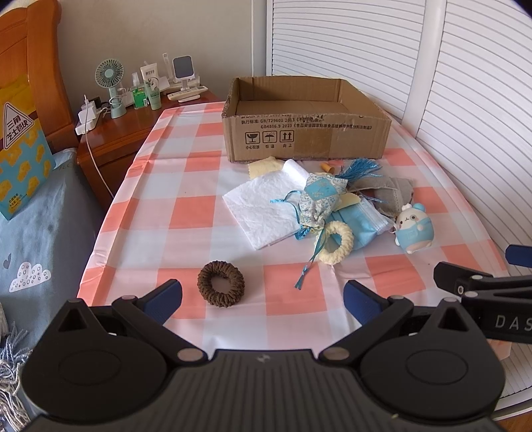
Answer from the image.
In standard image pixel coordinates, would the check x(the brown scrunchie at [222, 269]) < x(the cream scrunchie at [335, 227]) pass? Answer in JSON.
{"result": "yes"}
Drawing a vertical line through the cream scrunchie at [335, 227], how many of the brown scrunchie at [222, 269] and the cream scrunchie at [335, 227] lie strictly to its left in the picture: one or none? Answer in JSON.
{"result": "one"}
